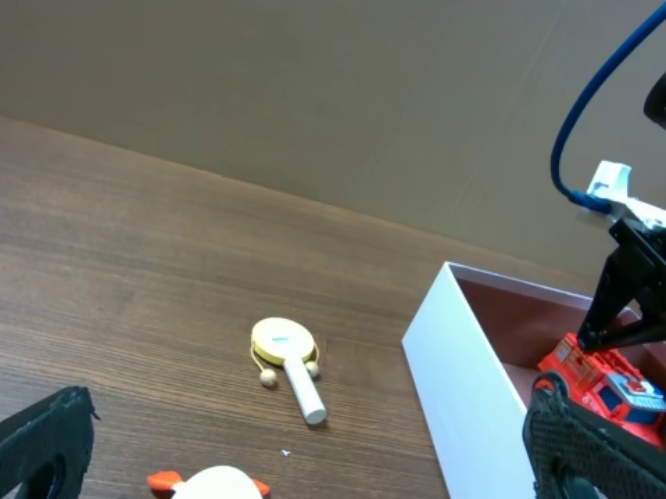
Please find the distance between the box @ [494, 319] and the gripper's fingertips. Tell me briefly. approx 33.9 centimetres
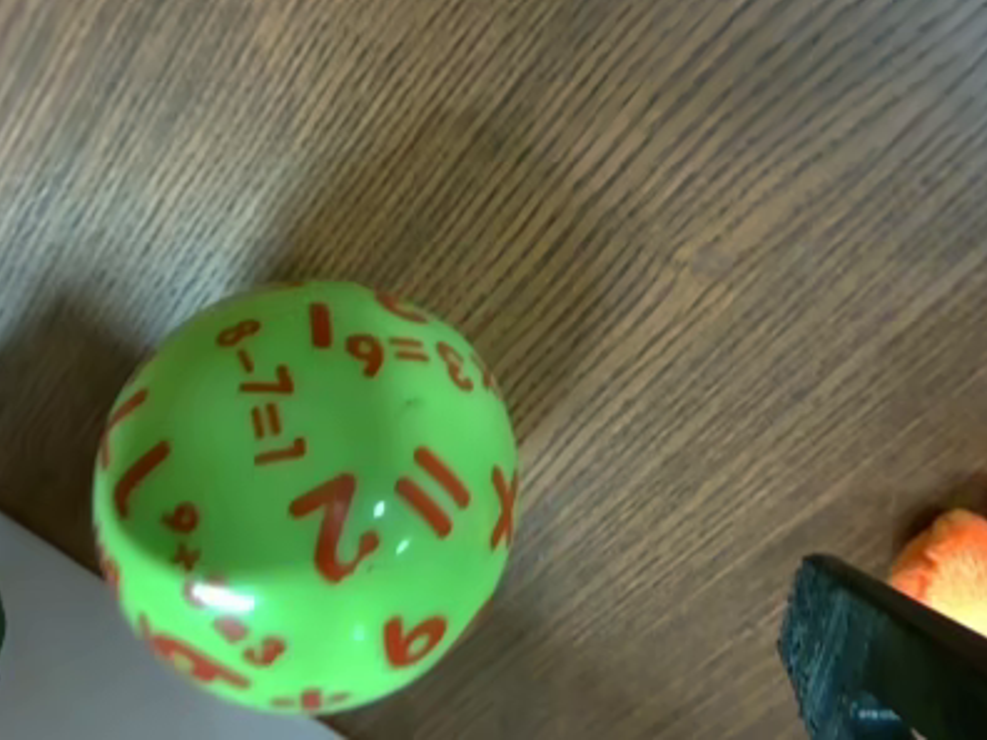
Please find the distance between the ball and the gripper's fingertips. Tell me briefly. approx 1.7 centimetres
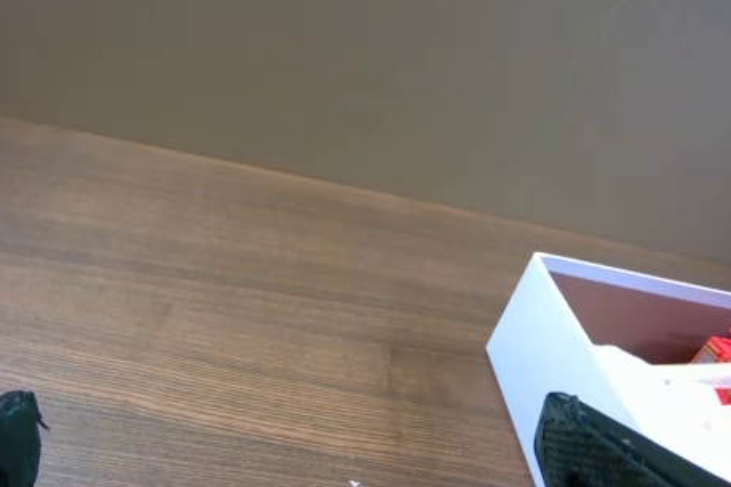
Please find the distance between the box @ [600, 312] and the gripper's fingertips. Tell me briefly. approx 36.2 centimetres
